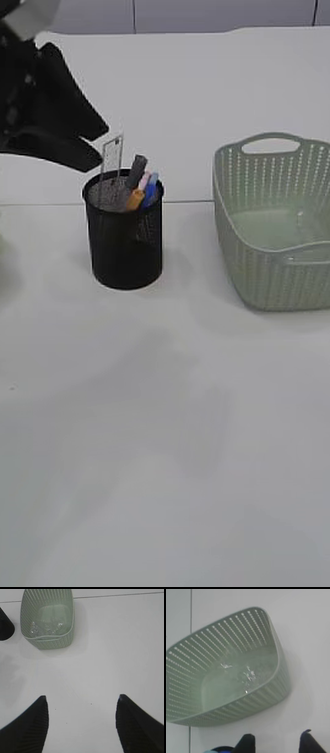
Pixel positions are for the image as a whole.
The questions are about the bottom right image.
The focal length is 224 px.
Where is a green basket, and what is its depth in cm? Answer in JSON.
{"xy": [172, 661], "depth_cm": 40.9}
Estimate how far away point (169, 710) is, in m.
0.364
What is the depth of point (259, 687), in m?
0.291
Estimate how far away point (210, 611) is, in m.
0.544
